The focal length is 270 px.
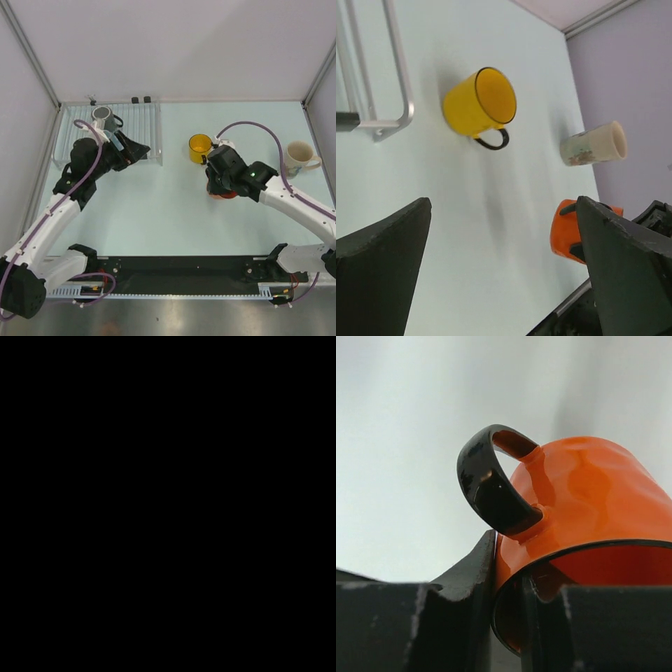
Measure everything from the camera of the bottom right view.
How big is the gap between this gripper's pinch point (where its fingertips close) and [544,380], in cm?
18.4

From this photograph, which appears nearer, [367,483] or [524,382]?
[524,382]

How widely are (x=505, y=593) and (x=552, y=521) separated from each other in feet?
0.101

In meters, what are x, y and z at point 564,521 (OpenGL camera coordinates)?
(0.020, -0.006, -0.089)

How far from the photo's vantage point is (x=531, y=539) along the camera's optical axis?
0.294 feet

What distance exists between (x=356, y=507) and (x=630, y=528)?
364mm

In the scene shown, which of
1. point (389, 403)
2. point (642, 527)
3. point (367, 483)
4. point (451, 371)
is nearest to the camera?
point (642, 527)

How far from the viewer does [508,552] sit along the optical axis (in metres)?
0.095

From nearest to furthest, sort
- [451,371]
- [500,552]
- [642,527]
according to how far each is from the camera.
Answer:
[642,527], [500,552], [451,371]

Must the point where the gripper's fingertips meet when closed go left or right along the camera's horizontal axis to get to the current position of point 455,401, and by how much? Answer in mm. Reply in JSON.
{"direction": "left", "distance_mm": 53}

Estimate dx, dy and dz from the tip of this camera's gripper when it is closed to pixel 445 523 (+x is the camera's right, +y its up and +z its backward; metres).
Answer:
(-0.071, -0.006, -0.183)

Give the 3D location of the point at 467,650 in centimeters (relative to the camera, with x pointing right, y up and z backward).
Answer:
(-0.8, -3.4, -6.2)

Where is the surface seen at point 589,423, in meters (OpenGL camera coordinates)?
(0.082, 0.078, -0.263)

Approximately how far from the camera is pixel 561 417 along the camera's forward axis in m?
0.269

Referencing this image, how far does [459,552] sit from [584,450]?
0.247 m

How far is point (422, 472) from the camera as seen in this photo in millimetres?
323

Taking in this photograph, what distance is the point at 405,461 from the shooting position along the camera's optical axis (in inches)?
12.82

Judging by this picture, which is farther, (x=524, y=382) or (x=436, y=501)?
(x=436, y=501)

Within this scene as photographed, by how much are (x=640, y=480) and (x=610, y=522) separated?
0.035 metres

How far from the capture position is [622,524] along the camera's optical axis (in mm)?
83

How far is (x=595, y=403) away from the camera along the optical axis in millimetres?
257

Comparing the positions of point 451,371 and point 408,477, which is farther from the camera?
point 408,477

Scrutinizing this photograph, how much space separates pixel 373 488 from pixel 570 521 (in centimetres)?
32.0

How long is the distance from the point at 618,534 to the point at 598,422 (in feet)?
0.688

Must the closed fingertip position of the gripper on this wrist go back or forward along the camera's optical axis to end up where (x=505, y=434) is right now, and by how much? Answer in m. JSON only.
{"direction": "back", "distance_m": 0.034}

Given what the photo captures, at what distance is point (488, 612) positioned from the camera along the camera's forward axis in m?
0.093

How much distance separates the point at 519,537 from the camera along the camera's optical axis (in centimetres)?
9.0
